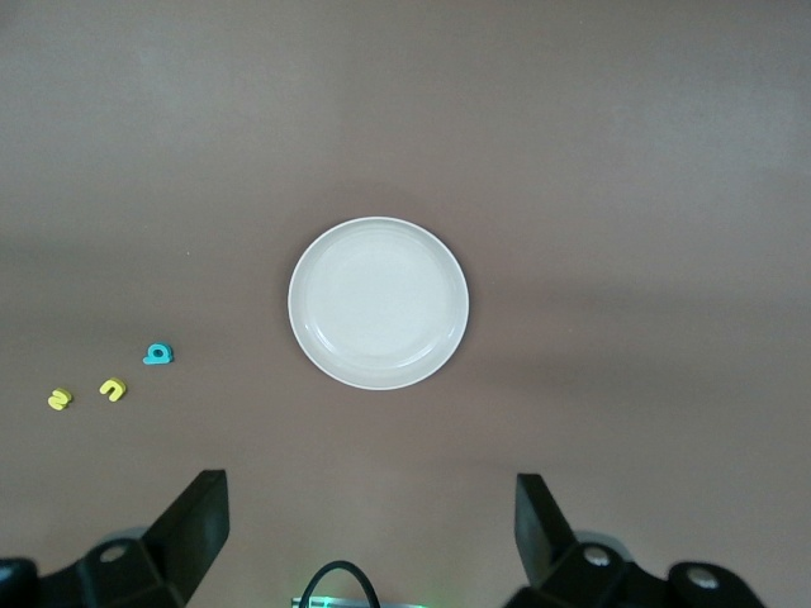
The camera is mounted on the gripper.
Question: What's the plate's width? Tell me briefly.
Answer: That'd be about 0.199 m.

